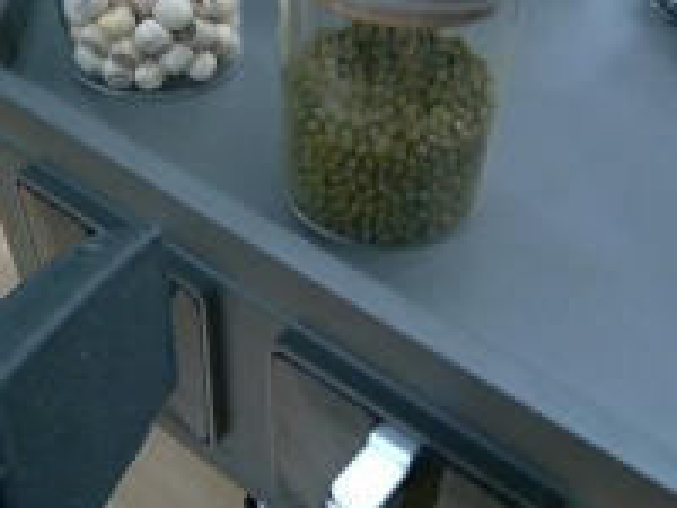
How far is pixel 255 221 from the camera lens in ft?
0.631

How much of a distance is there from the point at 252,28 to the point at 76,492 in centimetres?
25.7

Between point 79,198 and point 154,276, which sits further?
point 79,198

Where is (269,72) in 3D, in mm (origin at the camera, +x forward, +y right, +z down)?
(283, -26, -70)

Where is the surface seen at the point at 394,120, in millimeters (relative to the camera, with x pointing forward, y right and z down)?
(186, 15, -34)

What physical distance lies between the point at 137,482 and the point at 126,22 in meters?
0.175

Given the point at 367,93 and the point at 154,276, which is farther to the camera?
the point at 367,93

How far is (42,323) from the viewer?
7.3 centimetres

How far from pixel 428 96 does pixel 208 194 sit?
0.210 feet

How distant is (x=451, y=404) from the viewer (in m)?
0.172

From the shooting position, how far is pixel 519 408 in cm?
15.7

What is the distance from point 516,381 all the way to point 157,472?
0.193 m

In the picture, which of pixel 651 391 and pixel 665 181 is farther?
pixel 665 181

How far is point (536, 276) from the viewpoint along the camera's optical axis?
21.0cm

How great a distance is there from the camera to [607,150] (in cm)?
25.7

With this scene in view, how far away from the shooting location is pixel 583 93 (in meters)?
0.285

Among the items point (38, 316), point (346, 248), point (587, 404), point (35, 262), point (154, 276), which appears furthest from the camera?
point (35, 262)

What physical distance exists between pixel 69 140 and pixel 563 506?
6.49 inches

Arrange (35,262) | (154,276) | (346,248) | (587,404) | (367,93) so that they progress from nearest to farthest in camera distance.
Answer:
(154,276) → (587,404) → (367,93) → (346,248) → (35,262)

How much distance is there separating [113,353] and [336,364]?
109 millimetres

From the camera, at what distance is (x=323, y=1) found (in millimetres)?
170

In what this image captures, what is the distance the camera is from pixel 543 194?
0.238m

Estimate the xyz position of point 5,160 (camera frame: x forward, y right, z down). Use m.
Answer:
(0.254, -0.109, -0.031)
